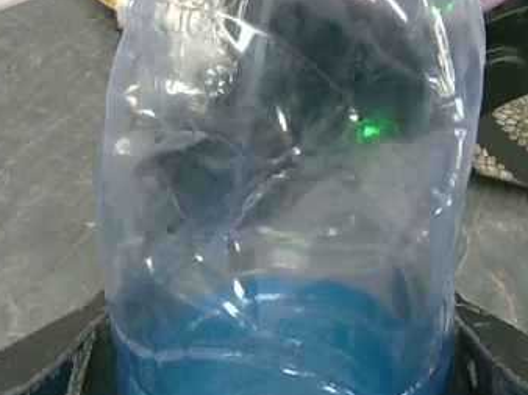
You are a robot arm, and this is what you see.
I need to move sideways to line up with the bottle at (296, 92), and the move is 0.003 m to the right.
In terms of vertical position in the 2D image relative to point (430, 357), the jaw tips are further up.
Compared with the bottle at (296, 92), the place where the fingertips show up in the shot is lower.
